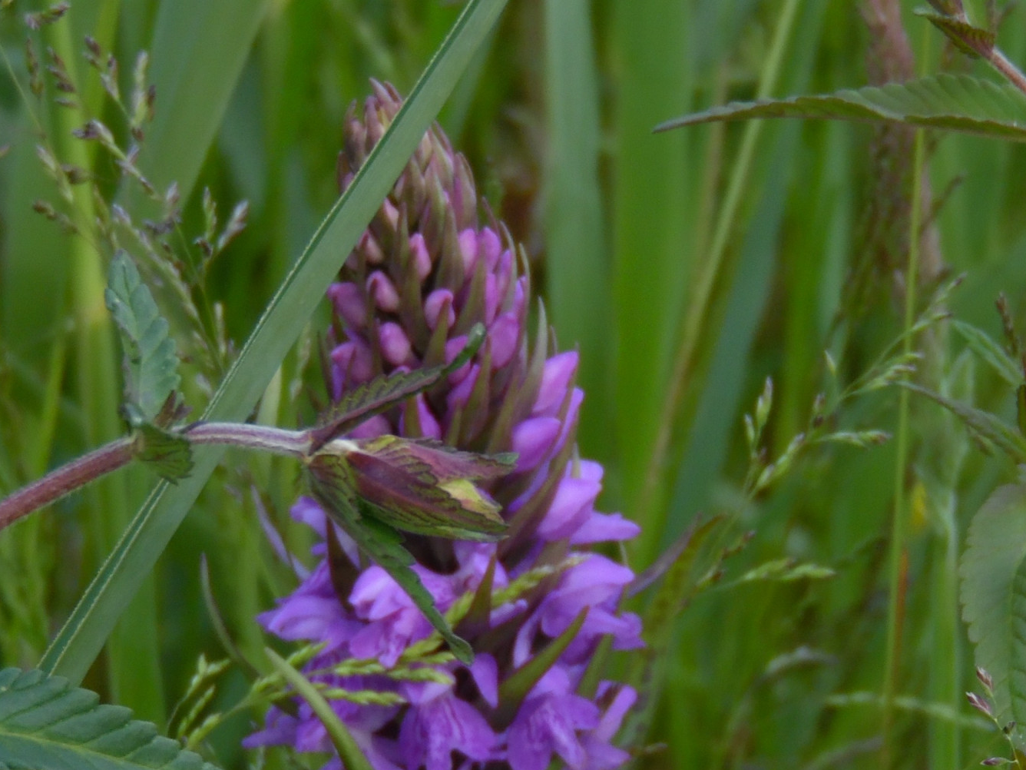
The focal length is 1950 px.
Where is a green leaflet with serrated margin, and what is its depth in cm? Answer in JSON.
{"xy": [142, 341], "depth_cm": 21.5}
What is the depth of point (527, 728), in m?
0.268
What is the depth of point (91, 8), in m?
0.346
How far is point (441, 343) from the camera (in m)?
0.268
